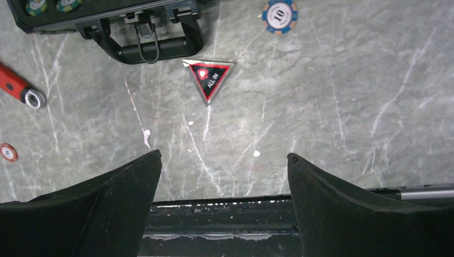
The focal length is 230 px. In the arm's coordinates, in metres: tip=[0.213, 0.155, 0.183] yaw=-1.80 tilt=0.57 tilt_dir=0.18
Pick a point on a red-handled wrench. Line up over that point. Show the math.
Red-handled wrench: pixel (14, 85)
Where the gripper would land: (260, 97)
Error right in the picture ~ -0.401 m
Error up in the picture ~ 0.005 m
Picture right, in the arm's axes = (cos(yaw), sin(yaw)) = (cos(-1.80), sin(-1.80)) = (-0.227, -0.974)
Picture up, in the arm's axes = (-sin(yaw), cos(yaw)) = (0.974, -0.227)
Move = error right * picture right + error up * picture up = -0.401 * (-0.227, -0.974) + 0.005 * (0.974, -0.227) = (0.096, 0.389) m
Goal = tip + move = (0.213, 0.155) + (0.096, 0.389) = (0.309, 0.544) m
Length of the move = sqrt(0.096**2 + 0.389**2) = 0.401 m
Lined up to begin with (within 0.02 m)? 0.401 >= 0.02, so no
